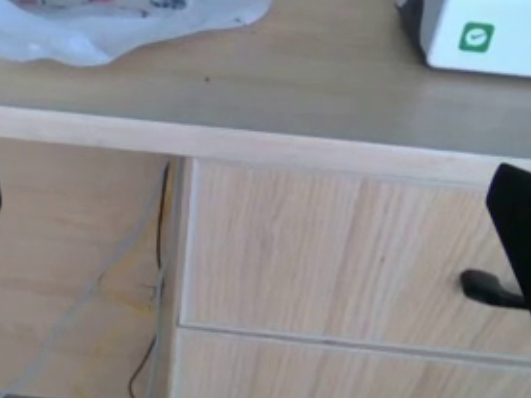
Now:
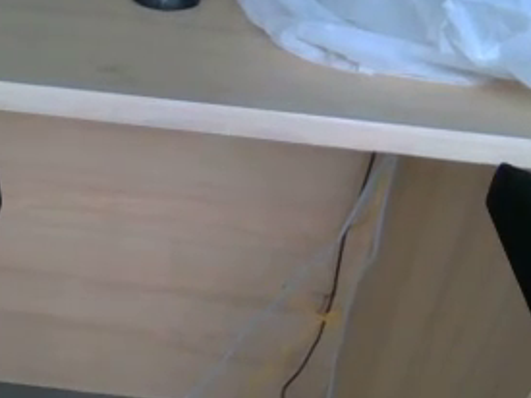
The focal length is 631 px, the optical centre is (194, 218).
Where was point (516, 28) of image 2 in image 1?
out of view
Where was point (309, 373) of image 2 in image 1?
[154, 367]
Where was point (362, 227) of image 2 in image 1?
[169, 216]
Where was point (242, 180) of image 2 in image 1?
[47, 169]
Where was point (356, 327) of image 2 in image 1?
hidden
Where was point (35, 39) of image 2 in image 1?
out of view
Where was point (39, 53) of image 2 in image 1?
out of view
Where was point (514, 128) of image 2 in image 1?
out of view
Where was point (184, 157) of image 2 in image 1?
out of view
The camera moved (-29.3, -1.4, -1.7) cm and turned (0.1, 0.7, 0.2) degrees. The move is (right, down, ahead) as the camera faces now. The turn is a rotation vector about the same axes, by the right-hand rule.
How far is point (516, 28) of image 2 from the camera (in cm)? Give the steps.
Match in image 1: out of view, so can't triangulate
Estimated depth ≈ 32.7 cm
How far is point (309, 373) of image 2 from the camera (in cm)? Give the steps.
Match in image 1: (154, 367)
Lens distortion: small
Corrected for the turn = (154, 367) rotated by (-0.1, -0.7, -0.2) degrees = (147, 368)
Disparity in x = 147 - 309 = -162 px
Pixels from centre = 147 - 194 = -47 px
Depth = (focal length × move right - pixels from centre × move ahead) / disparity = (631 × (-29.3) - (-47) × (-1.7)) / (-162) = (-18488.3 - 79.9) / (-162) = -18568.2 / (-162) = 114.6 cm
